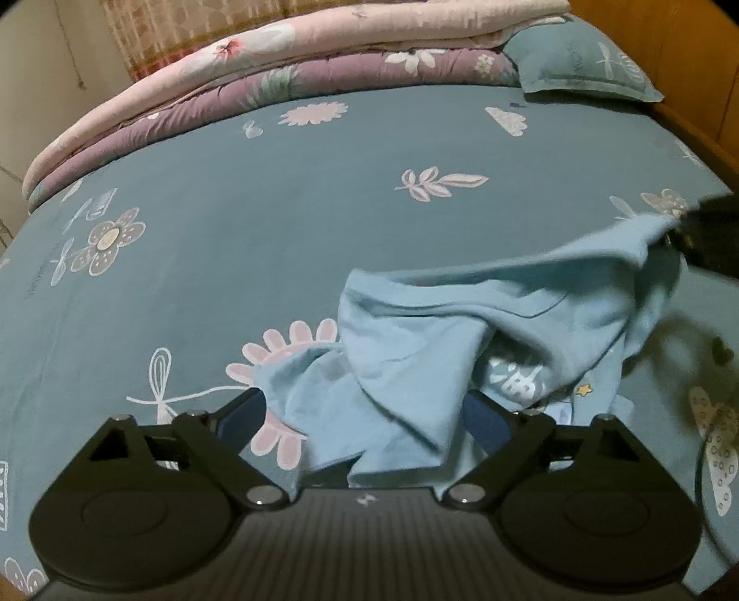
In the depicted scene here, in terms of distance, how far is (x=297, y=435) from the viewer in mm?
246

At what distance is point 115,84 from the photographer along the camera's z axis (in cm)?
161.4

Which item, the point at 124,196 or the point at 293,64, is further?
the point at 293,64

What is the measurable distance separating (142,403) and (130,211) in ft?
1.404

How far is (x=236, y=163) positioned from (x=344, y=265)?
355 mm

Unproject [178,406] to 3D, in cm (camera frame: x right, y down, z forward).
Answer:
(-17.1, 8.6, 27.0)

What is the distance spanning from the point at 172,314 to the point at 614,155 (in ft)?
2.433

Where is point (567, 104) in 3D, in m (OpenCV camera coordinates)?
(0.478, -0.495, 0.604)

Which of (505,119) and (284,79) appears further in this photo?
(284,79)

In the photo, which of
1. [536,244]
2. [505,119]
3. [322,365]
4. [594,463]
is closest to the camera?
[594,463]

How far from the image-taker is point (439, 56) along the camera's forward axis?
662 millimetres

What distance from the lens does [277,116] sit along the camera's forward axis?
0.667 m

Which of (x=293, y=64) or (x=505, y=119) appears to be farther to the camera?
(x=293, y=64)

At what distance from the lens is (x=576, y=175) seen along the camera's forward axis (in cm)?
42.0

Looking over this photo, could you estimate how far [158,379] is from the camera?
28.9cm

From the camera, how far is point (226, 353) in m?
0.300

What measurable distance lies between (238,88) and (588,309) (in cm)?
88.6

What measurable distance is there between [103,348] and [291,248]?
26.4 cm

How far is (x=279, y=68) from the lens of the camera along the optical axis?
67.8 cm

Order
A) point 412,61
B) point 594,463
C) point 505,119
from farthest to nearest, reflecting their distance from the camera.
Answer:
point 412,61
point 505,119
point 594,463

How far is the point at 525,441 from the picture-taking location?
0.255 ft

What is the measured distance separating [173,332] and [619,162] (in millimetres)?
724

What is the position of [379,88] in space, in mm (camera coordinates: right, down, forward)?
(30, -549, 716)
